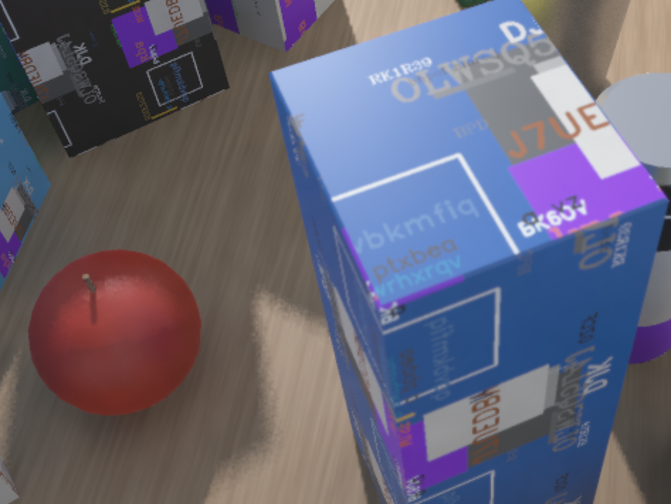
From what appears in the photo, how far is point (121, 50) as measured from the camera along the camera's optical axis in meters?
0.505

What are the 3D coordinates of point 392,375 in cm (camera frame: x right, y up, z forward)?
(1.3, -2.9, 23.6)

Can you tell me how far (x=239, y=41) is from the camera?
1.905 feet

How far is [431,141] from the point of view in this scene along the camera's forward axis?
9.33 inches

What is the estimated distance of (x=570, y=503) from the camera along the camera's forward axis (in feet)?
1.182

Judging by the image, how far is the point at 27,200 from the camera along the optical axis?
0.511 m

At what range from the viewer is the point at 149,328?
40.7 centimetres

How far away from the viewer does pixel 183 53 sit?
0.525 m

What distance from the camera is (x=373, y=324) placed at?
230mm

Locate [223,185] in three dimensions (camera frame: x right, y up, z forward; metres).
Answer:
(-0.057, 0.034, 0.519)

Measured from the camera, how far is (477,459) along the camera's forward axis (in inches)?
11.63
